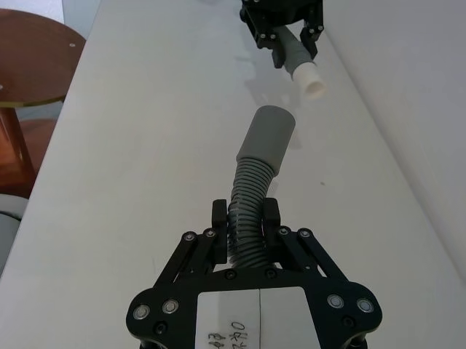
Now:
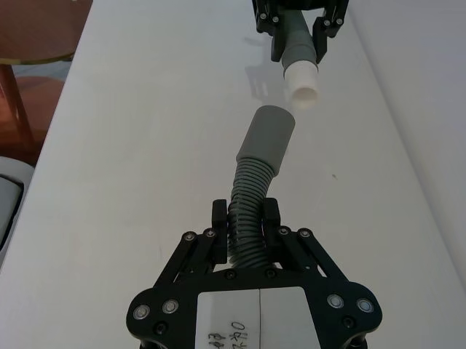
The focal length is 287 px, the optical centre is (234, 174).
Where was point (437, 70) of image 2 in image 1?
[412, 78]
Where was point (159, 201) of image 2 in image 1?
[153, 217]
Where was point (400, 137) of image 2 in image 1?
[386, 143]
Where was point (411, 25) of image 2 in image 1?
[383, 42]
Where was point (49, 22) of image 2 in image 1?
[50, 67]
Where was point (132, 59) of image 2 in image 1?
[124, 90]
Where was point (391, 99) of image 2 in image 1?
[373, 110]
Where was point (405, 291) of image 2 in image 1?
[404, 291]
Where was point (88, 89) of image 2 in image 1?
[84, 120]
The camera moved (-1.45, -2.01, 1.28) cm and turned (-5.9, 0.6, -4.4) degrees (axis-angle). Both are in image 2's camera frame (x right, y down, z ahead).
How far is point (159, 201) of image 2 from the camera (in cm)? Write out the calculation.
Match in image 1: (153, 217)
Lens distortion: small
With the camera's turn undone = (153, 217) rotated by (5.9, -0.6, 4.4) degrees = (149, 181)
Parallax in y = 181 - 201 = -20 px
Pixels from centre = 181 - 174 = 7 px
Depth = (focal length × move down - pixels from centre × move ahead) / parallax = (287 × (-2.01) - 7 × 1.28) / (-20) = (-576.87 - 8.96) / (-20) = -585.83 / (-20) = 29.3 cm
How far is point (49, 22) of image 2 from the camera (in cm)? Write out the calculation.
Match in image 1: (50, 67)
Lens distortion: small
With the camera's turn undone = (50, 67) rotated by (5.9, -0.6, 4.4) degrees = (47, 16)
Parallax in y = 16 - 22 = -6 px, too small to triangulate
Estimated depth ≈ 67.2 cm
